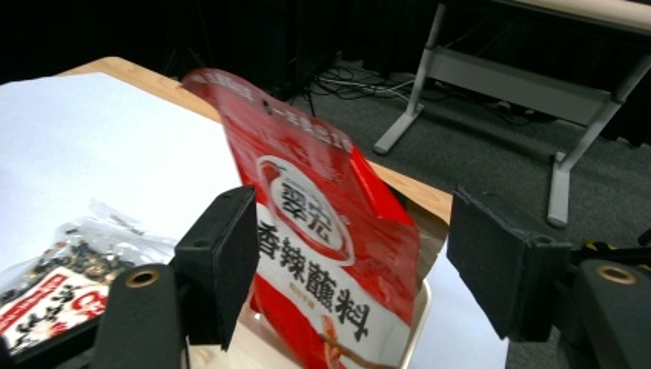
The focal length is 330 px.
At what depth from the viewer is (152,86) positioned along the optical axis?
23.31 inches

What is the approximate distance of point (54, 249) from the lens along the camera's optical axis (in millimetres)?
323

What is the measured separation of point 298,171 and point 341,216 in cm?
3.3

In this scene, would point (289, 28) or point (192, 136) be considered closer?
point (192, 136)

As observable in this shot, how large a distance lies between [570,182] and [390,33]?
1.253 m

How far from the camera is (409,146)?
1.653 meters

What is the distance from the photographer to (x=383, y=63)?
7.002 feet

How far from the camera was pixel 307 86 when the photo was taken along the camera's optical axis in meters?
1.978

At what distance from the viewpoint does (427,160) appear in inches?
62.57

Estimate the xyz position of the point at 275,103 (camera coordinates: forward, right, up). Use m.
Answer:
(0.142, -0.021, 0.034)

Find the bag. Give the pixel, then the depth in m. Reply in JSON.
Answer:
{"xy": [307, 223], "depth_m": 0.199}

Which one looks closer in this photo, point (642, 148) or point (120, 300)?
point (120, 300)

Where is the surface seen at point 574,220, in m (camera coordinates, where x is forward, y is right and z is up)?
(1.388, 1.048, -0.151)

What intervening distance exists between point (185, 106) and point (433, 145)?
1.374 meters

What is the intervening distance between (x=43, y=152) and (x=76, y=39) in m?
0.945

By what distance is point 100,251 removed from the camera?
32.3 centimetres

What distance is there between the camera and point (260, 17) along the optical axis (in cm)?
151.6

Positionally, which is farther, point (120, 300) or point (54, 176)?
point (54, 176)
